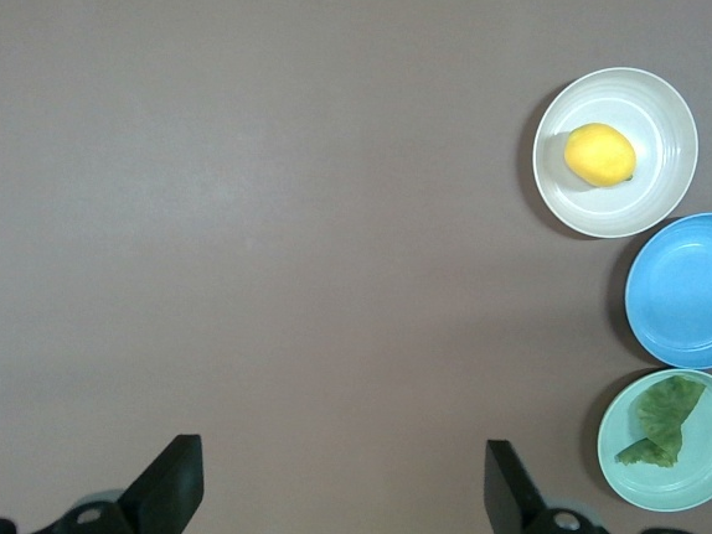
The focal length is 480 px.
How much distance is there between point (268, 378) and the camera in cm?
62.5

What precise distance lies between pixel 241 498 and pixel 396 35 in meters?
0.63

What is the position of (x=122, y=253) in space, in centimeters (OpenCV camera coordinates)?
(-29.2, -1.7, 61.2)

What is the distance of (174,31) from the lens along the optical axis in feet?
1.91

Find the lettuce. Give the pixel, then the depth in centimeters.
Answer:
(660, 418), 60.5 centimeters

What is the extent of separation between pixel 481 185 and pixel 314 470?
0.43 metres

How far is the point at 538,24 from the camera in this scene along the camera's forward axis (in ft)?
1.86

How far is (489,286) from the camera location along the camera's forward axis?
605mm

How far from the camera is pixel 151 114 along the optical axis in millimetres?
592

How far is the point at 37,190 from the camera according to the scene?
60.5cm

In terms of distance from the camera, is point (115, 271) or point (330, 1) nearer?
point (330, 1)

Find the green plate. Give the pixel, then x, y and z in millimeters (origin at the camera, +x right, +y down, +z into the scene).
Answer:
[706,481], at (474, 290, 617)

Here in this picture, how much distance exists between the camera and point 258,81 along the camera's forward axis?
585 mm

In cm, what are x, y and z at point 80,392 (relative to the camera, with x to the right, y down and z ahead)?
(-36.0, 16.4, 63.3)

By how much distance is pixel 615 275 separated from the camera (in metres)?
0.60

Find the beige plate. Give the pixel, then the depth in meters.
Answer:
[650,202], 0.573 meters

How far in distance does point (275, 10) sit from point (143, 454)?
0.59 metres

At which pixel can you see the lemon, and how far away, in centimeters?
(599, 154), 52.1 centimeters

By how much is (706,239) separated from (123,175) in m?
0.73

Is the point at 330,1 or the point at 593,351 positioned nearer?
the point at 330,1
